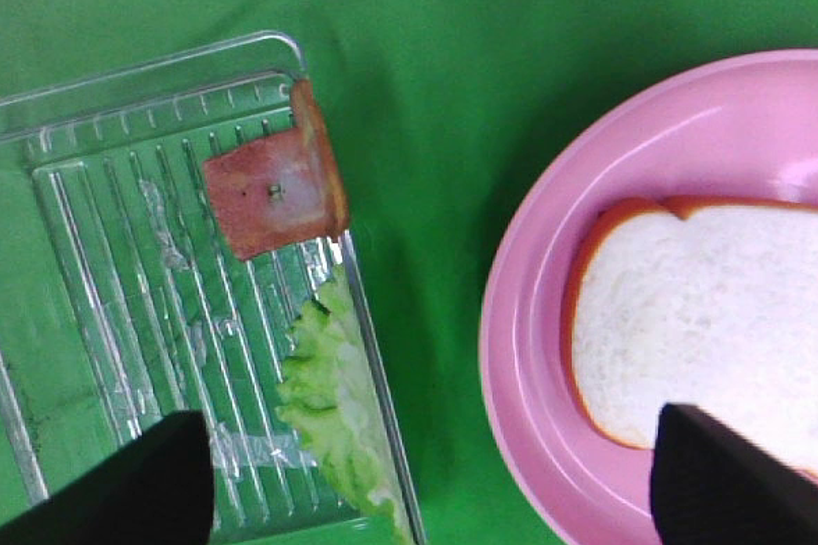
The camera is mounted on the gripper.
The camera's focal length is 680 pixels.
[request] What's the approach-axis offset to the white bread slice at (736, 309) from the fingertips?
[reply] 12.4 centimeters
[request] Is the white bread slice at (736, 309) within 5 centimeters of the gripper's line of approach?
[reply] no
